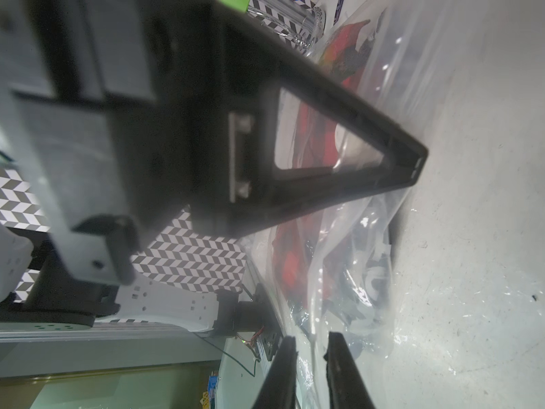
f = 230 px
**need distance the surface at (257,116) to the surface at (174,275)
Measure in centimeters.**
64.7 centimeters.

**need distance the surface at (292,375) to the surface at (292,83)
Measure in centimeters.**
8.1 centimeters.

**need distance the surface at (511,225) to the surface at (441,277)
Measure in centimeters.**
5.7 centimeters.

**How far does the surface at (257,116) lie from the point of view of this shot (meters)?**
0.070 meters.

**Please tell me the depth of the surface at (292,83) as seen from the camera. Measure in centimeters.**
6.7 centimeters.

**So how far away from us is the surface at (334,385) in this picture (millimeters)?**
63 millimeters.

